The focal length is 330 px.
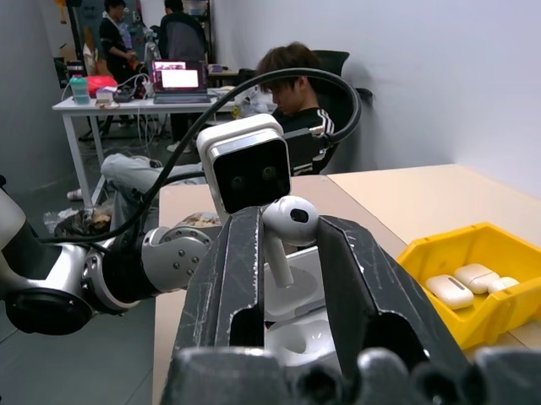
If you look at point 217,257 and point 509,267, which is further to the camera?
point 509,267

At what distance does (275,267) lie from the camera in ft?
0.383

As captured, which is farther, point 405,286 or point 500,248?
point 500,248

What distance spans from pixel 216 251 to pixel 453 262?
442 mm

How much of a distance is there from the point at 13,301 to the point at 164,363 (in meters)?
0.146

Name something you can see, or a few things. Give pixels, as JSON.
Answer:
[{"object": "desk", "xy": [174, 107]}]

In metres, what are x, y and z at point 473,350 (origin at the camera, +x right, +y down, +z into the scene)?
(0.218, 0.156, 0.345)

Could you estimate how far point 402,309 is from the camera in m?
0.061

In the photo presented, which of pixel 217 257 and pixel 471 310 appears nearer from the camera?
pixel 217 257

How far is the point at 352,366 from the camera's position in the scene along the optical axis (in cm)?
6.8

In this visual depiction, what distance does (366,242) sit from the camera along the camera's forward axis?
76 millimetres

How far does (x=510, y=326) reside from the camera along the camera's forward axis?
362 millimetres

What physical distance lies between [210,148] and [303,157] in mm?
57

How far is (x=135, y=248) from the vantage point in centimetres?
27.1

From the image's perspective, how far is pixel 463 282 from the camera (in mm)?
415

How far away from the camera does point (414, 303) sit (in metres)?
0.063

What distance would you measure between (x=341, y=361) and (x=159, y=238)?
8.70 inches

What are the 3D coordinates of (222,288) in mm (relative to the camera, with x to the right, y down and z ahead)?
(-8, 16, 62)
